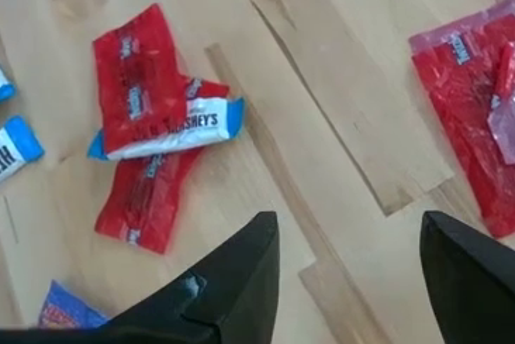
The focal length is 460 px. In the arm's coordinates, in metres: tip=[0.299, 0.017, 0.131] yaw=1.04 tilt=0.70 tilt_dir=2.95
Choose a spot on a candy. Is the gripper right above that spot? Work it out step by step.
Candy: pixel (13, 148)
Going straight down, the gripper lands at: (411, 268)
Gap right in the picture ≈ -0.253 m
Gap up in the picture ≈ 0.078 m
Picture right, in the arm's axes = (cos(yaw), sin(yaw)) = (cos(1.04), sin(1.04)) = (0.506, 0.862)
Picture up, in the arm's axes = (-sin(yaw), cos(yaw)) = (-0.862, 0.506)
Move = gap right * picture right + gap up * picture up = -0.253 * (0.506, 0.862) + 0.078 * (-0.862, 0.506) = (-0.195, -0.179) m
Target = tip + move = (0.299, 0.017) + (-0.195, -0.179) = (0.104, -0.162) m
Distance to move = sqrt((-0.195)^2 + (-0.179)^2) = 0.265 m
Lined up (within 0.02 m)? 0.265 >= 0.02, so no
